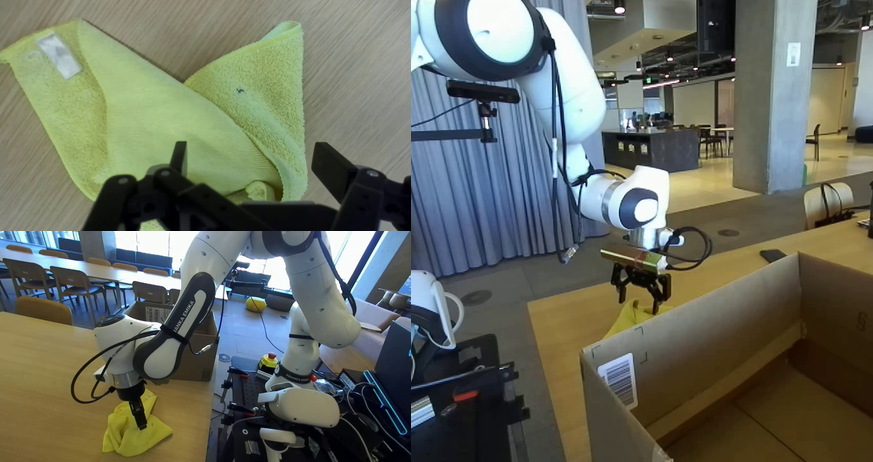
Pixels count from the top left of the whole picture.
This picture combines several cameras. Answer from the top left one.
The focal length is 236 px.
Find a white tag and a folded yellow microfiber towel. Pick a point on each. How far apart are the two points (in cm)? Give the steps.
White tag: pixel (59, 54), depth ≈ 20.1 cm
Folded yellow microfiber towel: pixel (153, 111), depth ≈ 18.7 cm
Offset in the image plane ≈ 9.7 cm
Depth offset = 20.1 - 18.7 = 1.4 cm
Straight-line distance = √(offset in the image plane² + depth offset²) = √(9.7² + 1.4²) = 9.8 cm
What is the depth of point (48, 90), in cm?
20.6
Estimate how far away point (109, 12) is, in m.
0.202
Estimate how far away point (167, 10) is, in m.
0.206
